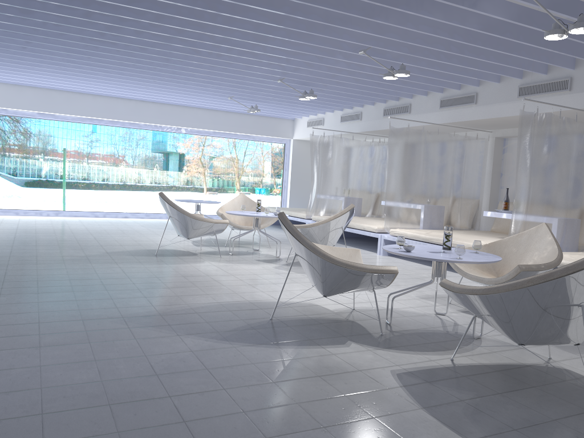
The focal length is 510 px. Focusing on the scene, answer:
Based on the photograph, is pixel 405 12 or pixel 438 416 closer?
pixel 438 416

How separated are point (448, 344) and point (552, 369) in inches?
23.6

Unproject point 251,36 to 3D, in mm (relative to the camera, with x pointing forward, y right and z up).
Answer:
(5467, -441, 1970)

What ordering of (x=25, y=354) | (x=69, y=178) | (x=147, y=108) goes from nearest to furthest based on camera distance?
(x=25, y=354) → (x=147, y=108) → (x=69, y=178)

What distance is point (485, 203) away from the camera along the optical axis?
321 inches

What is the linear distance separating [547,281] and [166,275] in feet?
11.4

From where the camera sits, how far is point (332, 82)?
298 inches

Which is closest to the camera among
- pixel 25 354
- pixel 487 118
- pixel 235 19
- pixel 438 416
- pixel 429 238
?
pixel 438 416

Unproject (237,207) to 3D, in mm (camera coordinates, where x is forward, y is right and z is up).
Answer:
(7738, -833, 179)

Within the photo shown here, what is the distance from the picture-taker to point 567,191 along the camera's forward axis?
18.3 feet

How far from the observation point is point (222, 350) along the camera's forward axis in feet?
9.32

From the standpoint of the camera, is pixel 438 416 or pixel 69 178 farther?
pixel 69 178

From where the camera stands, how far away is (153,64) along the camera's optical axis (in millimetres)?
7052

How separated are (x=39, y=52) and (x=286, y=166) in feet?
21.1

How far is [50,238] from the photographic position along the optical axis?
22.7 feet

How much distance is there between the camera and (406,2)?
4.23 m

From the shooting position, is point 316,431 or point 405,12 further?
point 405,12

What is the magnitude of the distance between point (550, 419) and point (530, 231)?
2485 mm

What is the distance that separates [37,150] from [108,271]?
25.3 ft

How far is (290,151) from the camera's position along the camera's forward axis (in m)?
12.2

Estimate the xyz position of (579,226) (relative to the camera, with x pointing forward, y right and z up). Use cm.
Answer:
(580, 330, -9)

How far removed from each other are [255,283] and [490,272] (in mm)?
2101

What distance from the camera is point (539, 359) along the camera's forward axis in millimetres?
3032
